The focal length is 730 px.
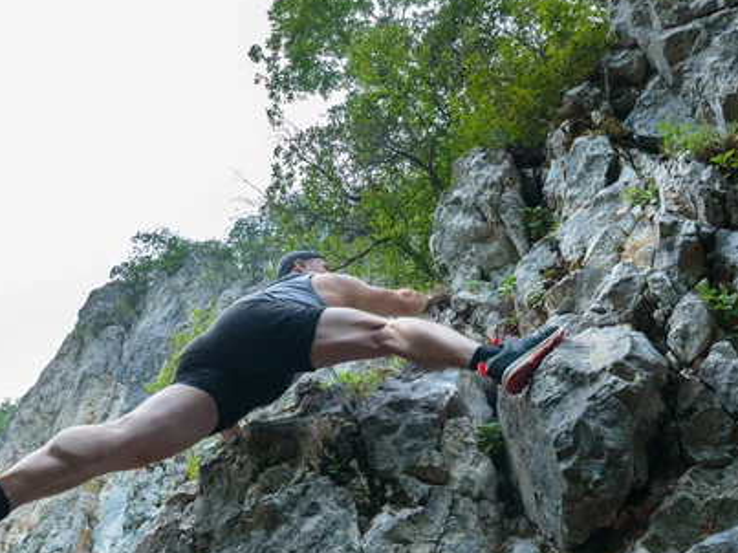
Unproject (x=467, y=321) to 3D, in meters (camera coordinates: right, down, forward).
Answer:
(0.99, 0.45, 7.39)

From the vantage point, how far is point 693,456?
4.39 m

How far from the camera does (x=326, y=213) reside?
13352 millimetres

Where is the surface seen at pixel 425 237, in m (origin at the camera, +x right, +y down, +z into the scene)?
(0.90, -0.63, 11.71)

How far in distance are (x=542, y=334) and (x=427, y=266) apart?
682cm

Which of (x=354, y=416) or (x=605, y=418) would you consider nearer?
(x=605, y=418)

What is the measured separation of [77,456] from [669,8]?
7.63 m

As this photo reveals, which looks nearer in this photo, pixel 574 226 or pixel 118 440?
pixel 118 440

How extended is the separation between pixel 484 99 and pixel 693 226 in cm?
388

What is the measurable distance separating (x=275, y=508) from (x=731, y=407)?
293cm

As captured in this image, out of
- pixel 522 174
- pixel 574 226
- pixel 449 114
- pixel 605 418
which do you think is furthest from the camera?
pixel 449 114

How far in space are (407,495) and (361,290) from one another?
1756 mm

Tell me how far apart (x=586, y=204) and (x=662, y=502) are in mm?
3277

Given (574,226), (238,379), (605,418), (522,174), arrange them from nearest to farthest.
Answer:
1. (605,418)
2. (238,379)
3. (574,226)
4. (522,174)

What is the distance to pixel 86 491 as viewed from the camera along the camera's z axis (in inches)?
631

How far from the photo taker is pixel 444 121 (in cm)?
1193

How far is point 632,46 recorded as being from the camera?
8686 millimetres

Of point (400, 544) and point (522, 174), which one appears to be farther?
point (522, 174)

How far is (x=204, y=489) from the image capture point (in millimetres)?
5334

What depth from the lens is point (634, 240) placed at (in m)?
5.87

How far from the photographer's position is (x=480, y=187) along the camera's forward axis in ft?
28.2

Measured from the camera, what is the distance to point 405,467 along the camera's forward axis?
511 cm

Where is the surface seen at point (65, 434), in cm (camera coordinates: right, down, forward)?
(-184, 96, 435)
